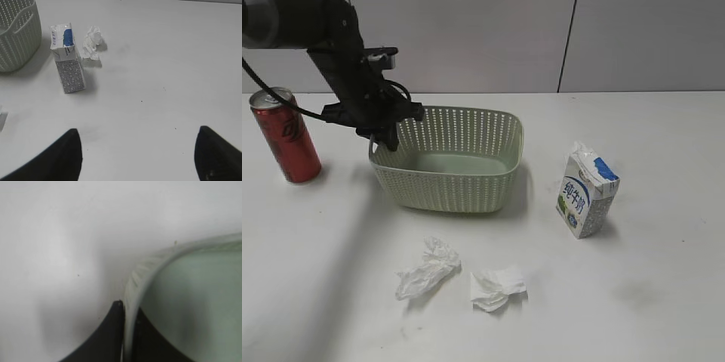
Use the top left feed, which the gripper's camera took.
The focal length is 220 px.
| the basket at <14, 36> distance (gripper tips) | 34 centimetres |
